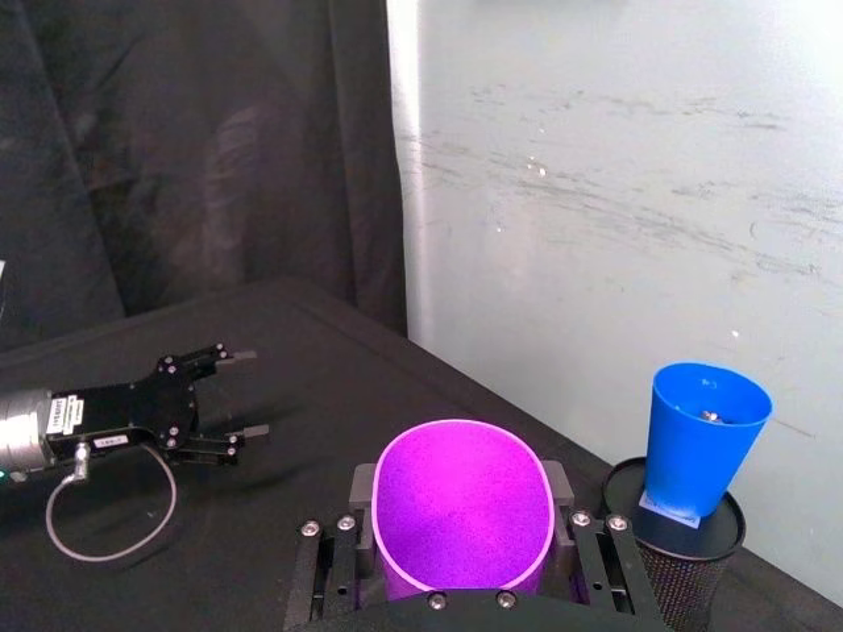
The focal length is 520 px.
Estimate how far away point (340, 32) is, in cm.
78.6
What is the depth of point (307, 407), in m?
0.579
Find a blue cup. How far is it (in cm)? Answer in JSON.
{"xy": [694, 420], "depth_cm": 28.2}
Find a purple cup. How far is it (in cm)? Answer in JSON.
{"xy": [461, 494], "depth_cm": 16.8}
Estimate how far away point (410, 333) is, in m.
1.206
